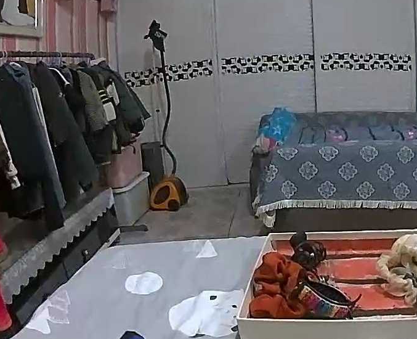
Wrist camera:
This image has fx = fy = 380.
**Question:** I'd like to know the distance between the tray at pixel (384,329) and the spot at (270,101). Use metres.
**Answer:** About 3.399 metres.

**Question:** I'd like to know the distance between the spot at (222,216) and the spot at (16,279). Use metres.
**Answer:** About 1.805 metres.

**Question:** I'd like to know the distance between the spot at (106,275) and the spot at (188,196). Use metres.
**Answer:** About 3.033 metres.

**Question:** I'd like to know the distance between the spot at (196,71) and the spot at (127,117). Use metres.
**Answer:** About 1.232 metres.

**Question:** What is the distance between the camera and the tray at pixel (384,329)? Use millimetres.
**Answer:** 328 millimetres, roughly.

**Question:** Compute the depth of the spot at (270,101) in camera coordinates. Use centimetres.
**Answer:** Roughly 360.4 centimetres.

